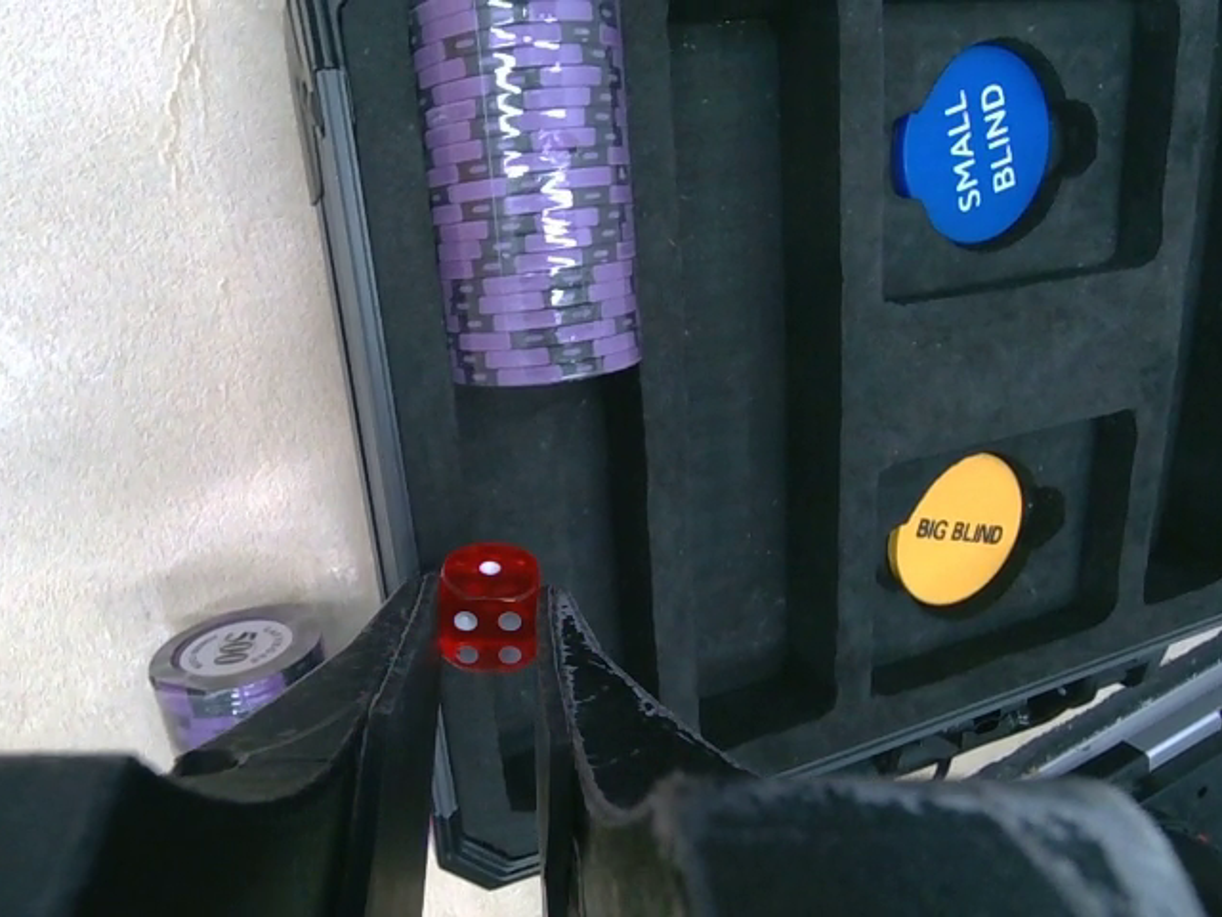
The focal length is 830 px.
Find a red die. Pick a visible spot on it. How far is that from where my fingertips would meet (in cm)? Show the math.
Where the fingertips would meet: pixel (490, 599), depth ~ 14.8 cm
Red die: pixel (489, 572), depth ~ 14.3 cm
Ahead = object depth - fingertip depth = 14.3 - 14.8 = -0.5 cm
Right of the fingertips ~ 0.0 cm
Down from the fingertips ~ -0.6 cm
Distance = sqrt(ahead**2 + right**2 + down**2) = sqrt((-0.5)**2 + 0.0**2 + (-0.6)**2) = 0.8 cm
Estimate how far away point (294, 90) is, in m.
0.186
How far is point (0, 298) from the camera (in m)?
0.178
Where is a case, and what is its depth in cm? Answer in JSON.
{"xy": [1102, 348], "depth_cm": 22.0}
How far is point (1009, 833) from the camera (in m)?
0.032
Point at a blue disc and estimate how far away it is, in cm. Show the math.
Position in the image: (974, 142)
Edges: (926, 210), (1037, 79)
Span in pixels = sqrt((1037 - 926)**2 + (210 - 79)**2) = 172 px
True span ~ 4.6 cm
Depth = focal length * true span / span in pixels = 830 * 4.6 / 172 = 22.2 cm
